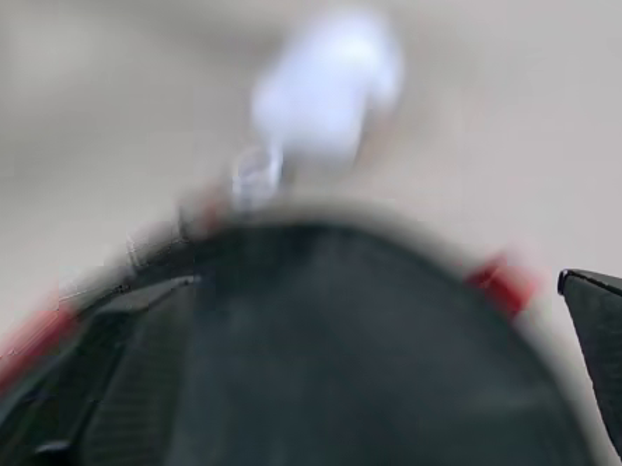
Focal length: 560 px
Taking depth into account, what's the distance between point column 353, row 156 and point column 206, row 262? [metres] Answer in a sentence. That's roughly 0.078m.
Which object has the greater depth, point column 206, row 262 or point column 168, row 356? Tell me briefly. Point column 206, row 262, by depth.
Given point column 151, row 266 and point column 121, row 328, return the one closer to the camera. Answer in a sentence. The nearer one is point column 121, row 328.
